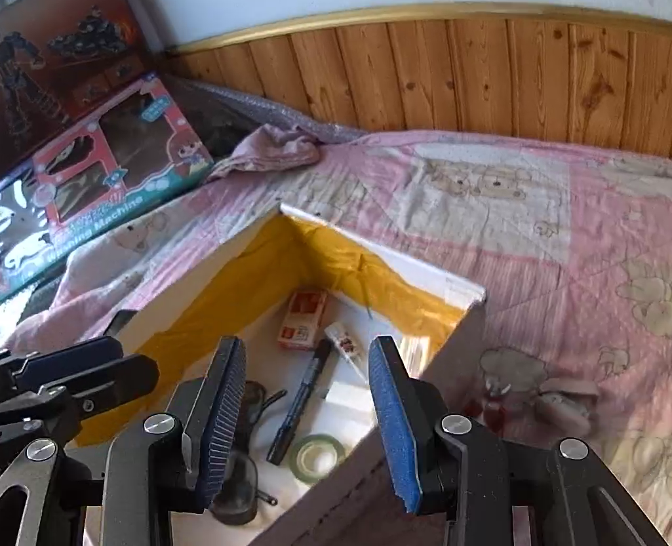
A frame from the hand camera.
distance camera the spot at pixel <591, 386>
~28.8 centimeters
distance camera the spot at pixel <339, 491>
~21.9 centimeters
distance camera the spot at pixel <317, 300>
~43.8 centimeters
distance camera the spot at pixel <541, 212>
~47.6 centimeters
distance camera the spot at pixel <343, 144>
~70.4 centimeters
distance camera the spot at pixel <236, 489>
~30.5 centimeters
